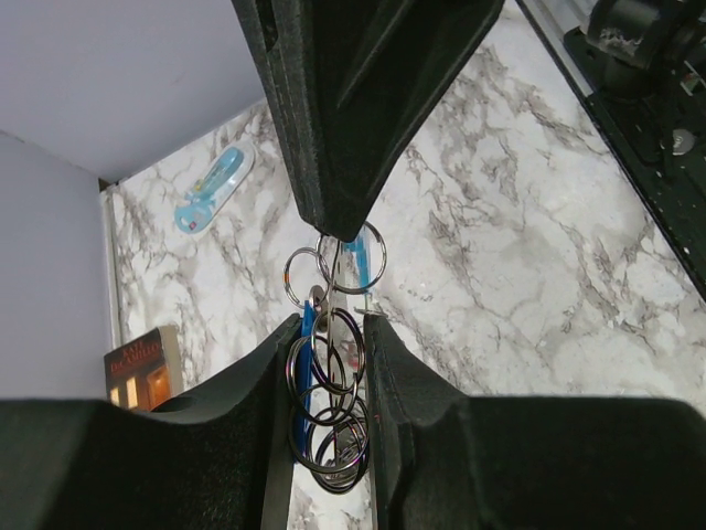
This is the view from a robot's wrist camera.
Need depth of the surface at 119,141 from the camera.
Estimated at 0.738 m.

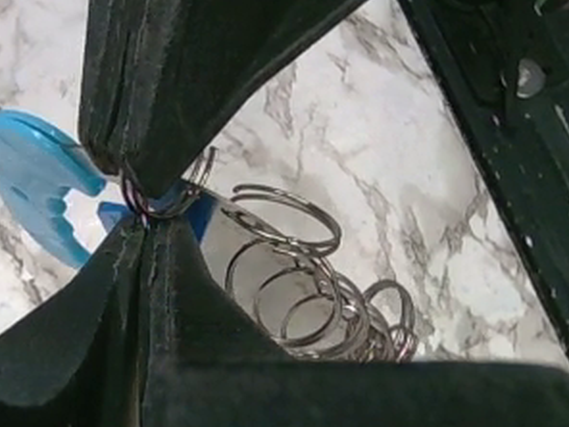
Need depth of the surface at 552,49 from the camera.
Estimated at 0.561 m.

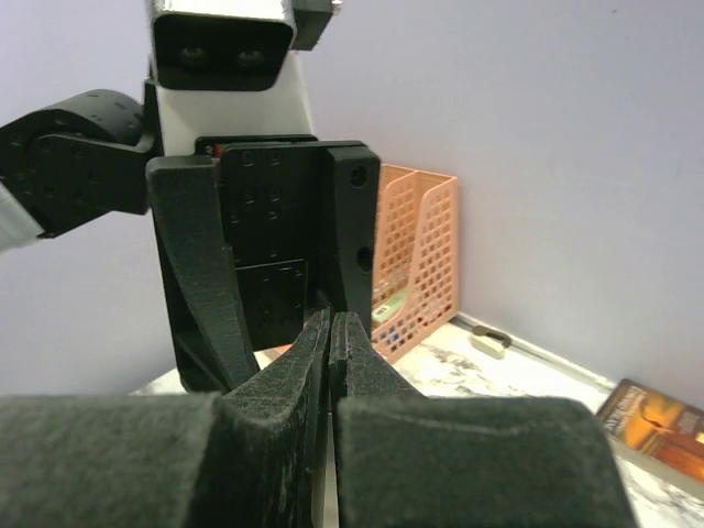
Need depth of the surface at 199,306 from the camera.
Estimated at 0.148 m.

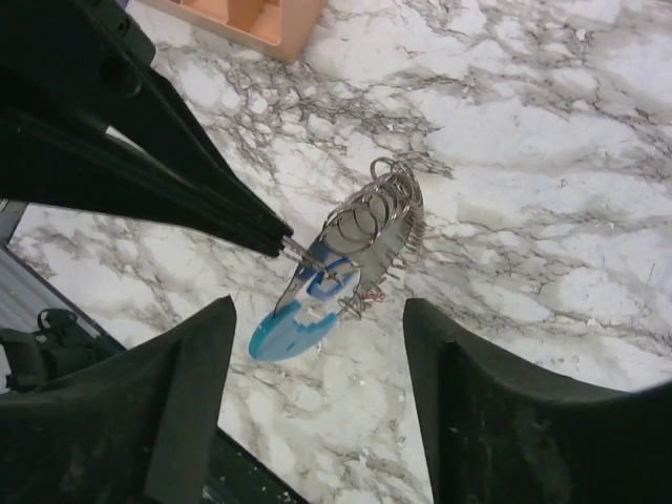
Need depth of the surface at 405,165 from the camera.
Estimated at 0.446 m.

